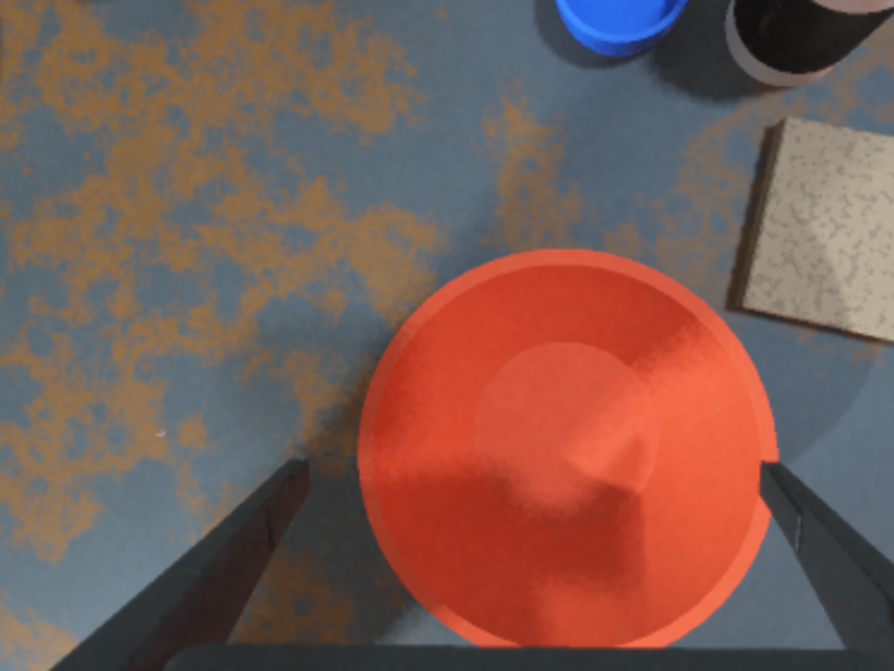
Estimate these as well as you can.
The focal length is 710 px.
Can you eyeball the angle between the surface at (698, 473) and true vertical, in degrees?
39 deg.

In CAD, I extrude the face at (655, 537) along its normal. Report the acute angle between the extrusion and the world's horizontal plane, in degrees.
40 deg.

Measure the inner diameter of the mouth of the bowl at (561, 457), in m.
0.12 m.

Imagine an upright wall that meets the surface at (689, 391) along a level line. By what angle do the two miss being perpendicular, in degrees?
51 deg.

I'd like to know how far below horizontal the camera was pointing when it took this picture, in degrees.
78 deg.

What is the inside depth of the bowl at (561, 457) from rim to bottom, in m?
0.03 m.

